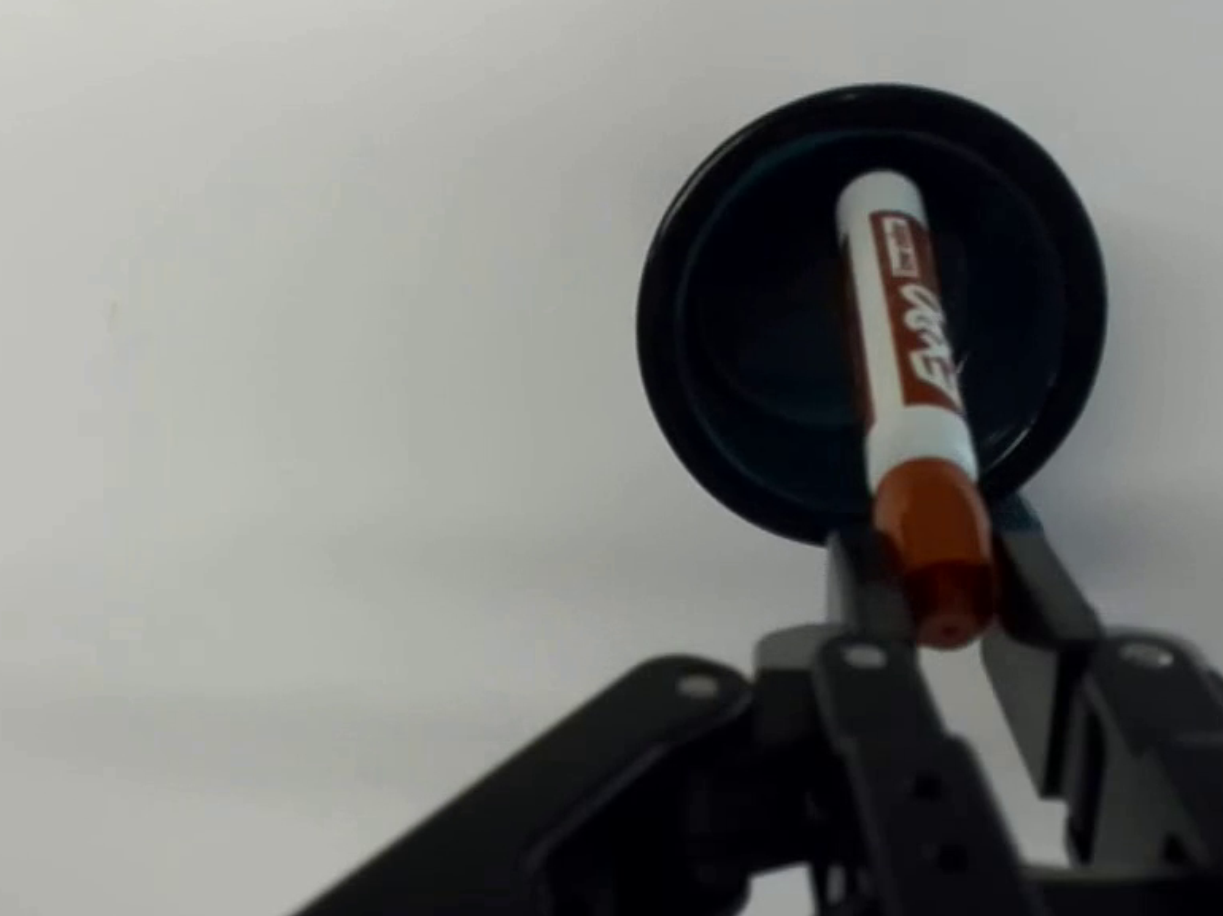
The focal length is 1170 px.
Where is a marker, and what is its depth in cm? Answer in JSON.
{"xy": [922, 472], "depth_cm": 17.5}
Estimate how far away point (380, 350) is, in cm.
34.1
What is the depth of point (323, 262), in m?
0.334
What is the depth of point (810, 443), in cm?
29.0
